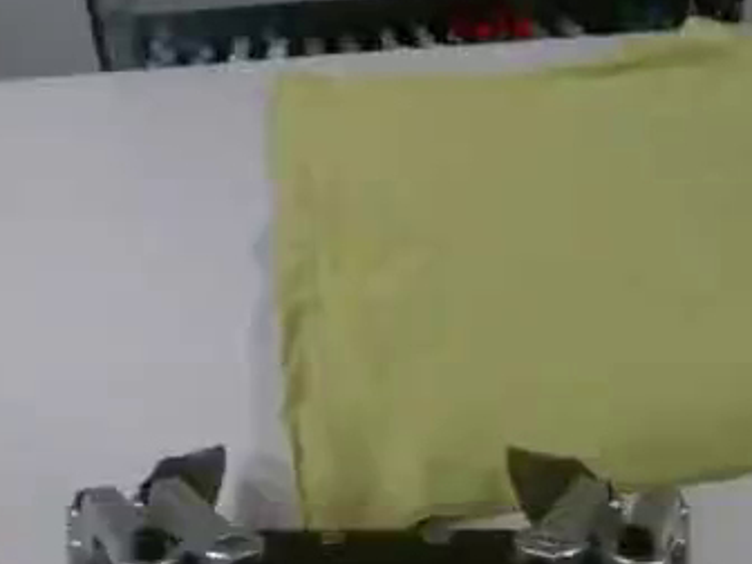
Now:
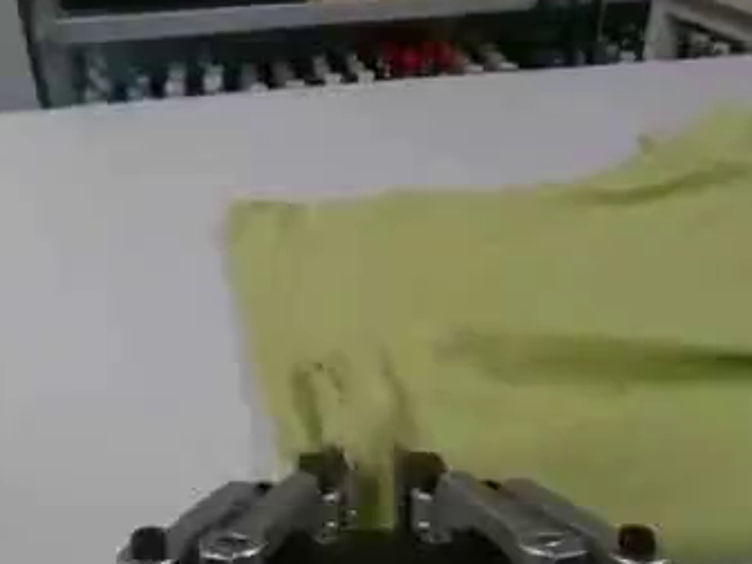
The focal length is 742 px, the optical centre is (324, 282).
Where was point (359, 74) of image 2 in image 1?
[426, 43]
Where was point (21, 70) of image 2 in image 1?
[83, 44]
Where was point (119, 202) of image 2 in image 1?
[170, 171]
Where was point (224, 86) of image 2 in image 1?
[287, 53]
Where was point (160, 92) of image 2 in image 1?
[222, 61]
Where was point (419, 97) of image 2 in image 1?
[498, 63]
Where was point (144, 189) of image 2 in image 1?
[197, 157]
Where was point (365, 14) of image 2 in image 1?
out of view
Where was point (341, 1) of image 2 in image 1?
out of view
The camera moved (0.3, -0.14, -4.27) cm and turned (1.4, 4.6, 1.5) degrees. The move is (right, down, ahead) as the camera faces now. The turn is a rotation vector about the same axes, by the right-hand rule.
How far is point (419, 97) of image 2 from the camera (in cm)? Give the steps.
Match in image 1: (498, 63)
Lens distortion: small
With the camera's turn undone = (498, 63) rotated by (-1.4, -4.6, -1.5) degrees = (430, 82)
Parallax in y = 82 − 97 = -15 px
Pixels from centre = 82 − 282 = -200 px
Depth = (focal length × move down − pixels from centre × move ahead) ÷ parallax = (742 × (-0.14) − (-200) × (-4.27)) ÷ (-15) = (-103.88 − 854) ÷ (-15) = -957.88 ÷ (-15) = 63.9 cm
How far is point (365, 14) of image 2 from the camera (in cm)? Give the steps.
Match in image 1: out of view, so can't triangulate
Estimated depth ≈ 134.5 cm
